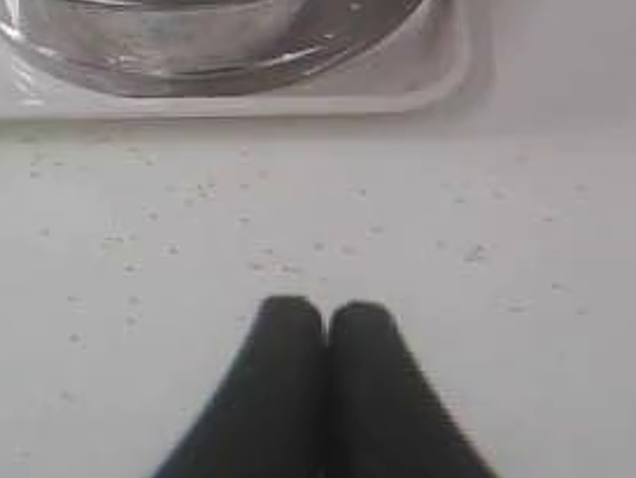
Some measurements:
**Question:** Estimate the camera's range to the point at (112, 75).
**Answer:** ~401 mm.

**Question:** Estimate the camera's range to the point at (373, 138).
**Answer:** ~396 mm.

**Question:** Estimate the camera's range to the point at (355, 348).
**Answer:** ~107 mm.

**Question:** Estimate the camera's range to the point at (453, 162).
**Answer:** ~384 mm.

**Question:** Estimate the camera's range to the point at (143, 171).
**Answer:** ~391 mm.

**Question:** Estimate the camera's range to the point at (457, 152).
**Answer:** ~388 mm.

